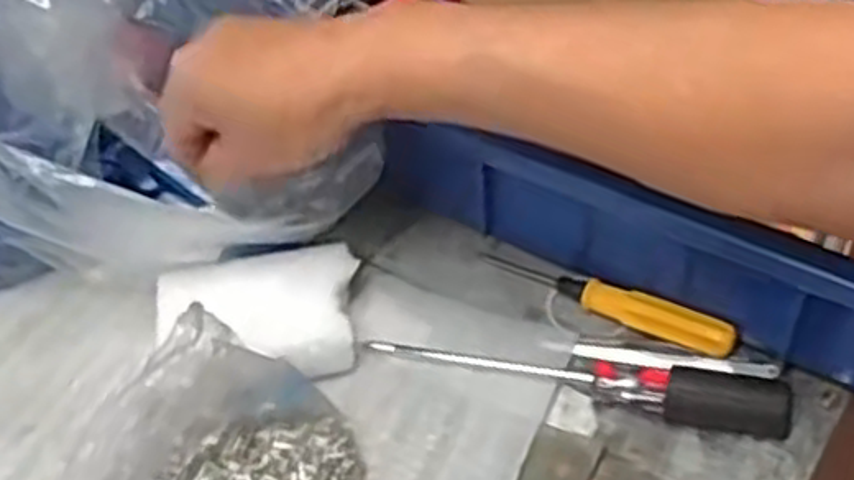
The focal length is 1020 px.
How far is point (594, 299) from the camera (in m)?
0.44
